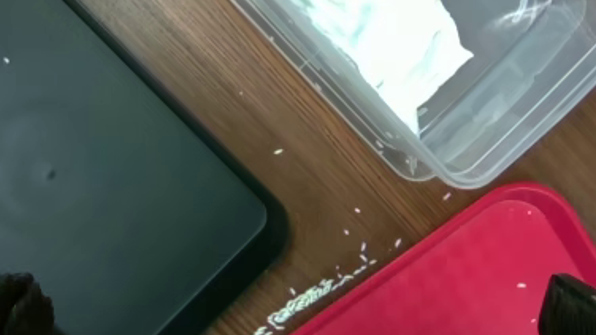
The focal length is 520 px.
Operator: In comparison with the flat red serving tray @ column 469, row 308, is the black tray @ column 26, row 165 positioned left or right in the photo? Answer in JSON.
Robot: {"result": "left"}
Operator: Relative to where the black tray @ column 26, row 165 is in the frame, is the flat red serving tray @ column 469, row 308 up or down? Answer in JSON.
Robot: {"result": "down"}
